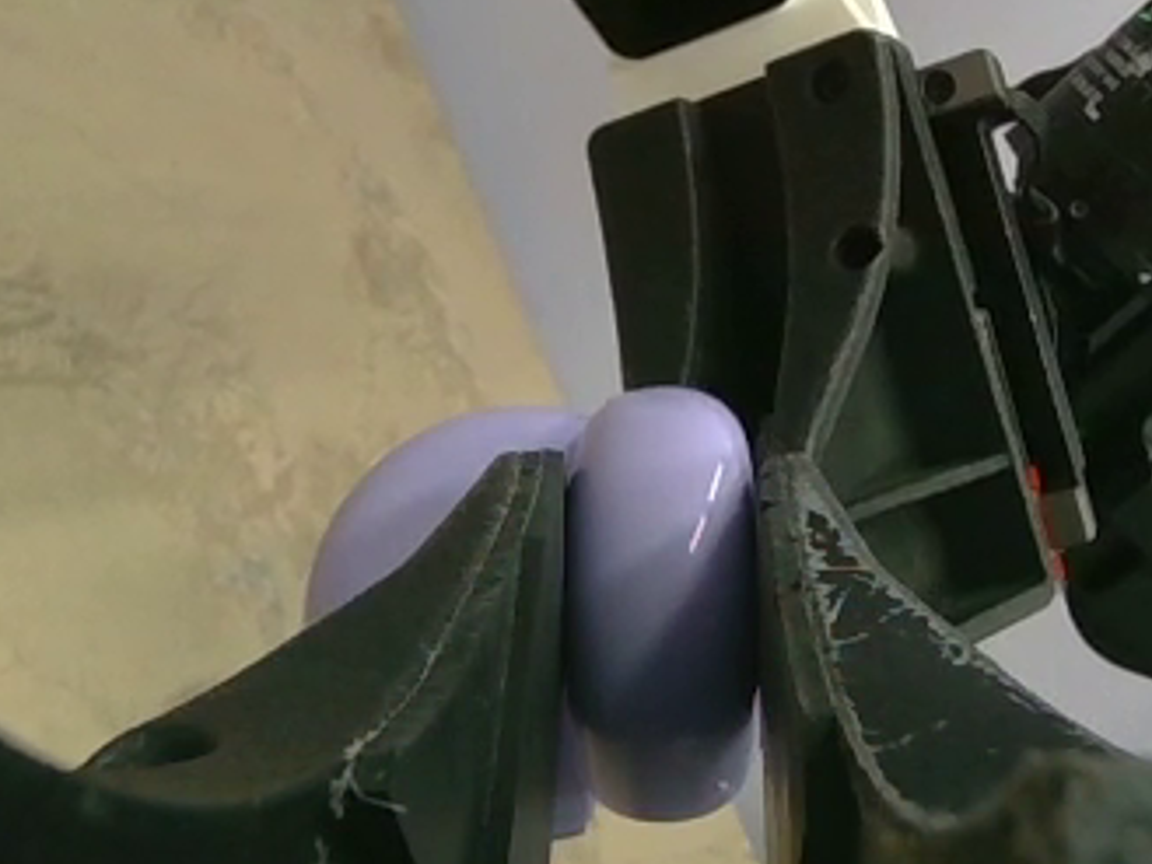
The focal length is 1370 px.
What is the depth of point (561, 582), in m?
0.130
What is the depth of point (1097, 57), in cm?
31.0
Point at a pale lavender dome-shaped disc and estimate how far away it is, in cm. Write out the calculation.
Location: (660, 543)
Endpoints: (660, 390), (660, 820)
Apparent size = 820 - 390 = 430 px
Physical size ≈ 4.4 cm
Depth = focal length * physical size / apparent size = 1370 * 4.4 / 430 = 14.0 cm
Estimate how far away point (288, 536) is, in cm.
47.5
